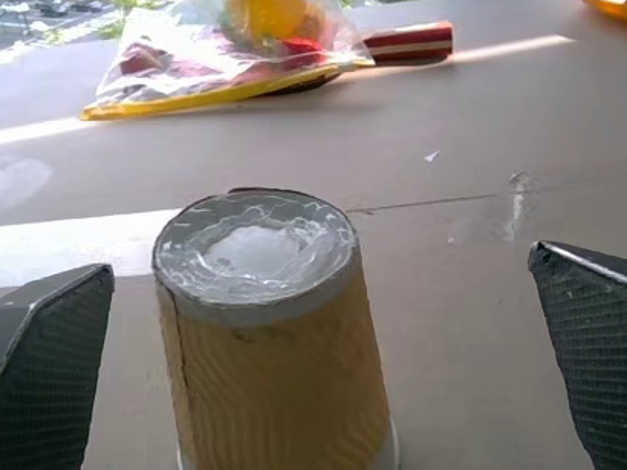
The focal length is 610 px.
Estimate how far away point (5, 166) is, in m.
0.441
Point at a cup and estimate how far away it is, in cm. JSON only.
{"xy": [272, 366], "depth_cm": 14.9}
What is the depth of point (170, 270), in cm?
15.2
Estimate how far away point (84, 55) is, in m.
0.639
